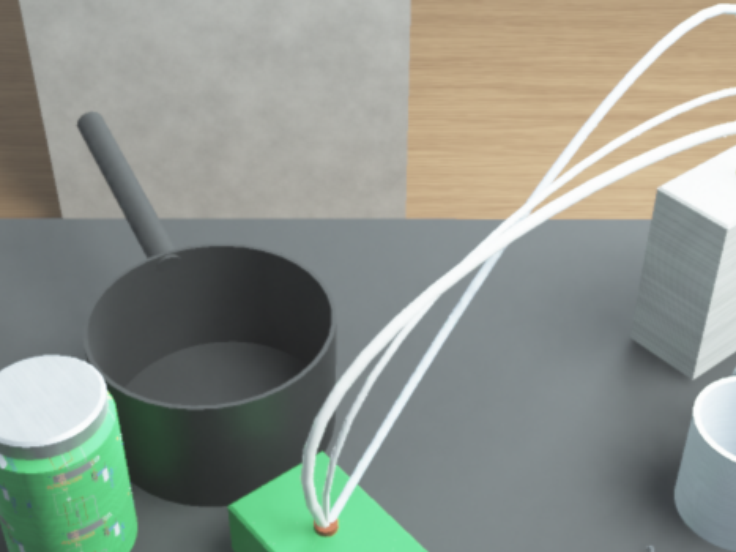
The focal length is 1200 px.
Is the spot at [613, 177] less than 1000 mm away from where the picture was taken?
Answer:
Yes
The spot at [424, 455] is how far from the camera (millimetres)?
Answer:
837 mm
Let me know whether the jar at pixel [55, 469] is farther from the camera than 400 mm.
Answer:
Yes
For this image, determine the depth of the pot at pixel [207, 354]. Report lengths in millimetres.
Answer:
913 mm
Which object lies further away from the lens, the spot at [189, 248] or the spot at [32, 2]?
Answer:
The spot at [32, 2]
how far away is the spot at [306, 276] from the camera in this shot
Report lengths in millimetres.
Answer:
850 mm
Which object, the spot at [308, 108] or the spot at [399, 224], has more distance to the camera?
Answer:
The spot at [308, 108]
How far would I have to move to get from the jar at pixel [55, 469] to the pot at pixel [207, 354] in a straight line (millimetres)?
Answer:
245 mm
